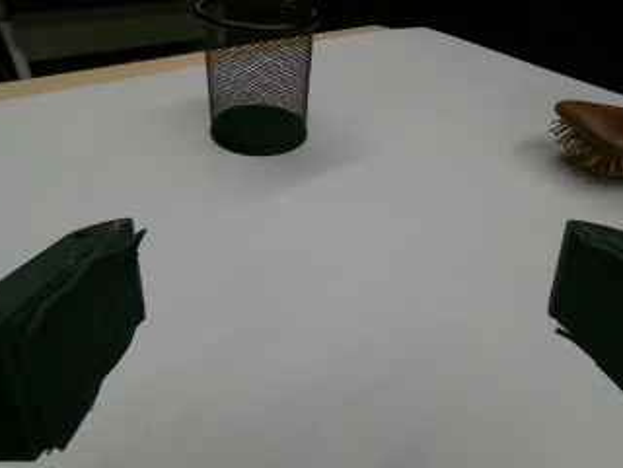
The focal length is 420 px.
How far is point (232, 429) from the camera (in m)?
0.174
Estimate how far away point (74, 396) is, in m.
0.067
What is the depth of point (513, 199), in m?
0.323
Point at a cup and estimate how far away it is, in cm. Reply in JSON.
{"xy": [257, 30], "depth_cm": 27.3}
